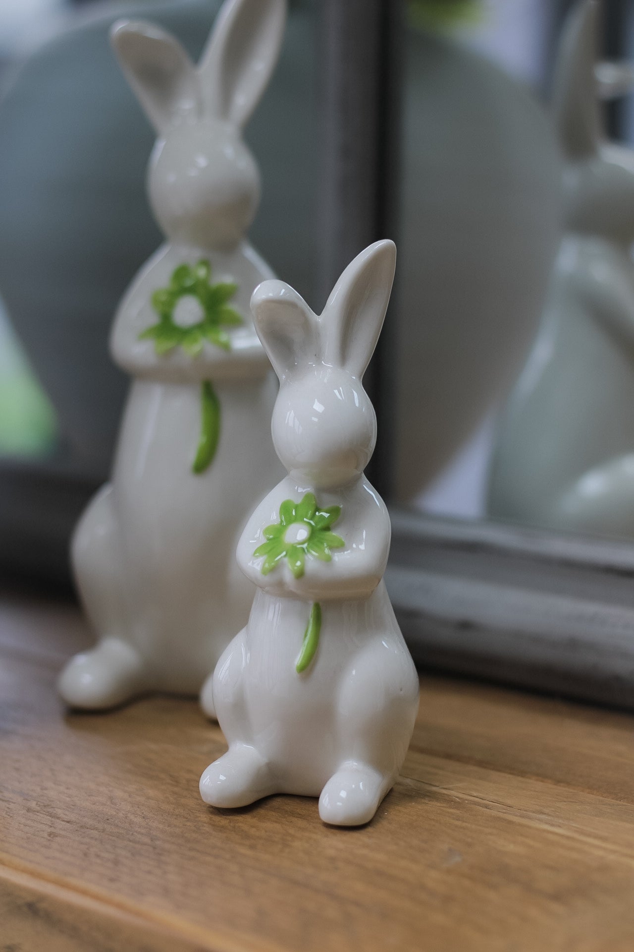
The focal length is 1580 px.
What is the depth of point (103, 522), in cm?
53.2
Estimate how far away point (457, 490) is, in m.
0.608
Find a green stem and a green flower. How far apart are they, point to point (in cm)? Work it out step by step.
Green stem: pixel (207, 428), depth ≈ 50.5 cm
Green flower: pixel (208, 304), depth ≈ 50.4 cm
Gap in the image plane ≈ 3.9 cm
Depth gap = 50.5 - 50.4 = 0.1 cm
Total distance = √(gap in the image plane² + depth gap²) = √(3.9² + 0.1²) = 3.9 cm
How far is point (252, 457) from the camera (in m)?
0.508
